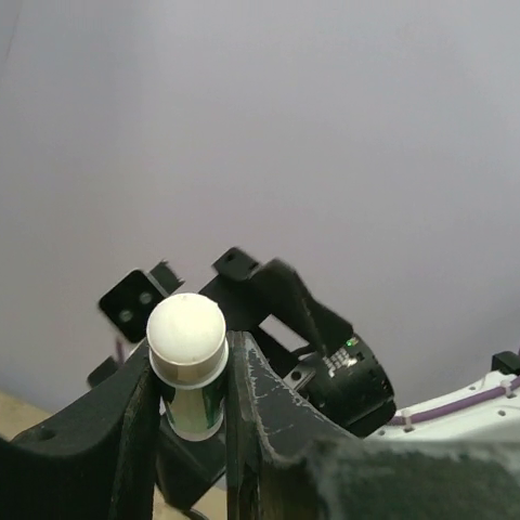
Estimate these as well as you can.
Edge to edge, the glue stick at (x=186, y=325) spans 1.8 cm.
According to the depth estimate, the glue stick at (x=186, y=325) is 10.6 cm from the camera.
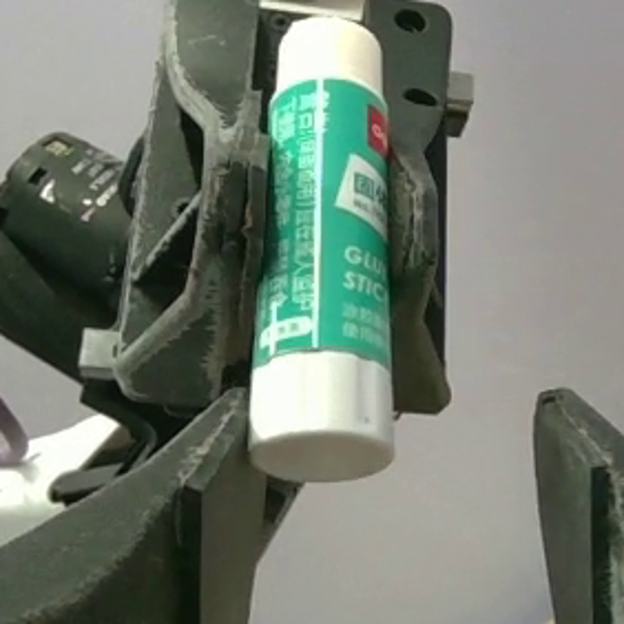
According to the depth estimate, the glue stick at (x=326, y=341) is 12.6 cm from the camera.
